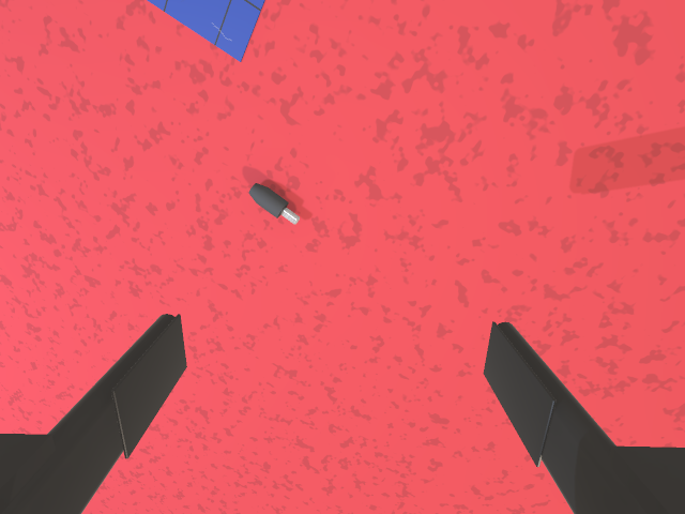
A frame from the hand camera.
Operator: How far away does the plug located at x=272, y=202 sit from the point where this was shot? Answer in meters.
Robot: 0.218 metres
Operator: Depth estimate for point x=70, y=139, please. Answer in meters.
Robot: 0.242 metres
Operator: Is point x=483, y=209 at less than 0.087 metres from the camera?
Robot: No
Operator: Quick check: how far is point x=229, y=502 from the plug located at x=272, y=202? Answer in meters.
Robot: 0.318 metres
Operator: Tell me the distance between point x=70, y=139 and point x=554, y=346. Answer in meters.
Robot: 0.330 metres
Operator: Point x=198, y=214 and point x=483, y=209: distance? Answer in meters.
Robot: 0.174 metres
